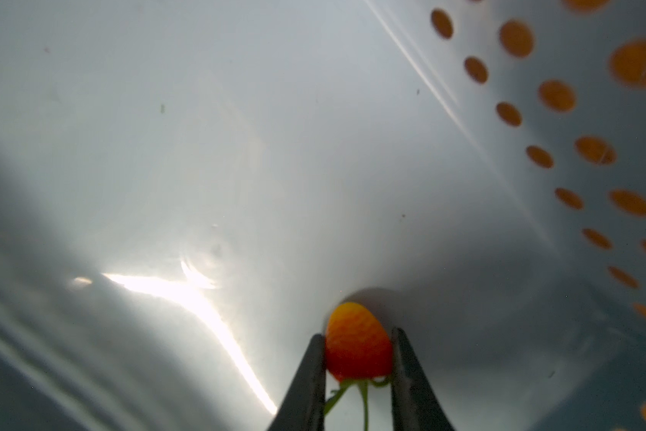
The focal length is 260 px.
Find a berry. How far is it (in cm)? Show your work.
Pixel: (355, 355)
Edge pixels: (325, 344), (389, 337)
Size in pixels = √((389 − 325)² + (344 − 337)²) = 64 px
True size ≈ 2.2 cm
Distance from the camera = focal length × true size ÷ size in pixels = 260 × 2.2 ÷ 64 = 8.9 cm
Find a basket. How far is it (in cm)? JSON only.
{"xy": [217, 130], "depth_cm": 8.9}
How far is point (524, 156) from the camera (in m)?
0.087
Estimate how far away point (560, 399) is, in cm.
10.0
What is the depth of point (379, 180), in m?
0.093
